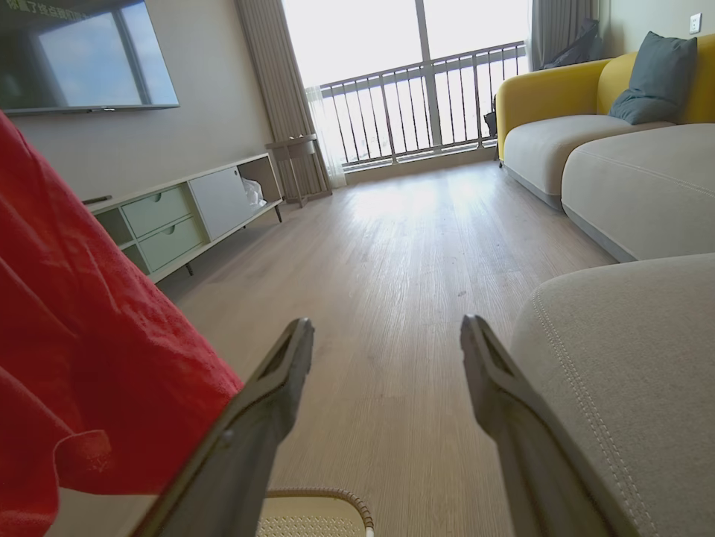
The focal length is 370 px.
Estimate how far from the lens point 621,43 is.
Point 621,43 sits about 2306mm away.
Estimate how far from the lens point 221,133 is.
Point 221,133 sits about 2666mm away.
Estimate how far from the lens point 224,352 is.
Point 224,352 sits about 1226mm away.
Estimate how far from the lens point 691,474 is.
Point 691,474 sits about 212mm away.
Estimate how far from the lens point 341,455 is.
Point 341,455 sits about 733mm away.
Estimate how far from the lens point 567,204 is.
Point 567,204 sits about 1393mm away.
